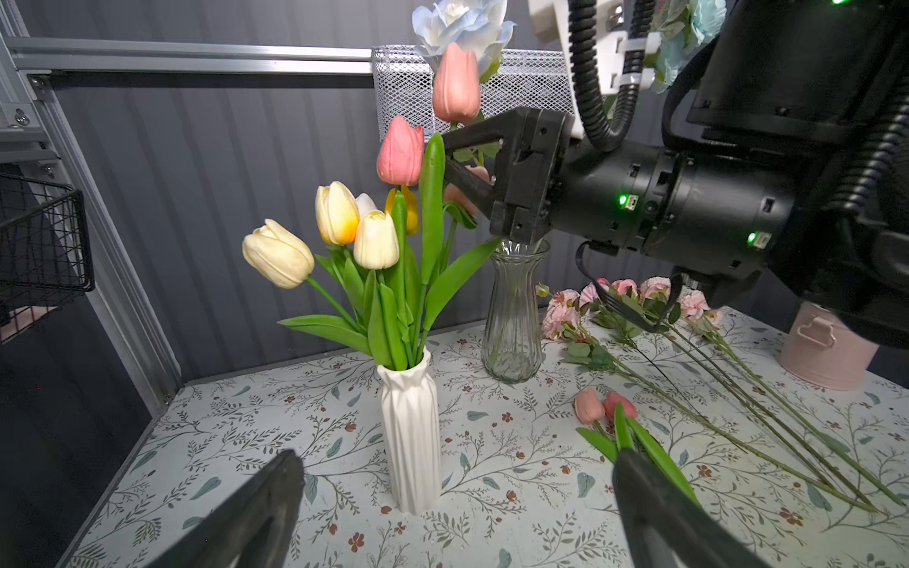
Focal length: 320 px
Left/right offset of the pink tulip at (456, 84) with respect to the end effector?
0.1 cm to the right, approximately.
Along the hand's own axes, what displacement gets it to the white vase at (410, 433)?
The gripper should go 4.2 cm to the left, 16.9 cm down and 14.9 cm forward.
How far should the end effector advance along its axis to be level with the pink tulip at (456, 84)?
That'd be 18.8 cm.
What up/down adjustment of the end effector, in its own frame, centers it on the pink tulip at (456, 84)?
Go 10.4 cm up.
